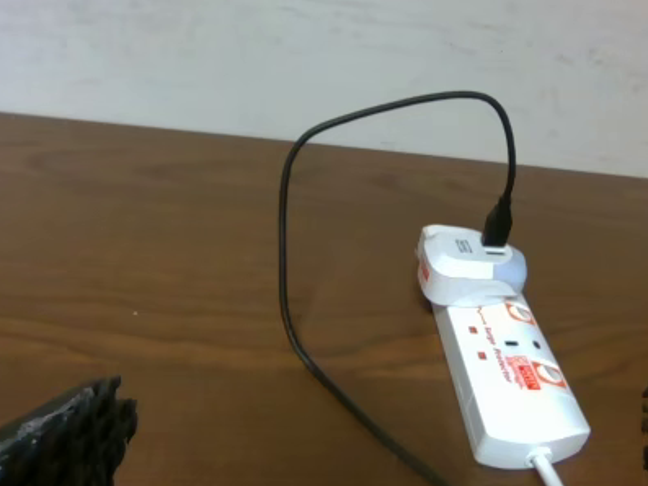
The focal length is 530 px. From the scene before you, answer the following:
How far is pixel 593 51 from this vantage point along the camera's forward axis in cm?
55.5

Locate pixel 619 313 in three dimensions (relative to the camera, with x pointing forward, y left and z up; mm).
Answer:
(393, -231, -56)

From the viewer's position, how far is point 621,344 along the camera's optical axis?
0.36m

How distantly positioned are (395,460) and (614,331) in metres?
0.21

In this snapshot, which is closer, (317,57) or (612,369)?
(612,369)

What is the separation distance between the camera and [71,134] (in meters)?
0.58

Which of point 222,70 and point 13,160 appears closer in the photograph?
point 13,160

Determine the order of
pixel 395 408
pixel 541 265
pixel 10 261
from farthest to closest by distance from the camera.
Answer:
pixel 541 265, pixel 10 261, pixel 395 408

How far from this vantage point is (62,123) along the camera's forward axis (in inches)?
23.71

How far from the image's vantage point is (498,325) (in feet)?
1.06

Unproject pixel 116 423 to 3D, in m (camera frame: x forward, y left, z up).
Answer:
(0.104, 0.039, -0.034)

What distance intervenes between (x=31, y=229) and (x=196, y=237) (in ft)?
0.41

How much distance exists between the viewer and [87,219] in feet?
1.46

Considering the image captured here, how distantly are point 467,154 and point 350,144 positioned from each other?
142 mm

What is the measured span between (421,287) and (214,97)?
34.4 centimetres

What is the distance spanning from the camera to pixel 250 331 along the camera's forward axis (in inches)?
13.54

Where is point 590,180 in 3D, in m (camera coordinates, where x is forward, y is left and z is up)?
(0.612, -0.323, 0.076)

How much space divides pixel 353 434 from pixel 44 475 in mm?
218

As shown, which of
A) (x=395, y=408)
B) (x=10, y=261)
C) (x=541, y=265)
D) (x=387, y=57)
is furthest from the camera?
(x=387, y=57)

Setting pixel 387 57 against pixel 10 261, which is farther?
pixel 387 57

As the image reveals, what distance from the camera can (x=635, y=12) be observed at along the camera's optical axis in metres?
0.53

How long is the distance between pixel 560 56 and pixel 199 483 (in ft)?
1.78

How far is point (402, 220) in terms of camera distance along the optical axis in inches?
18.71
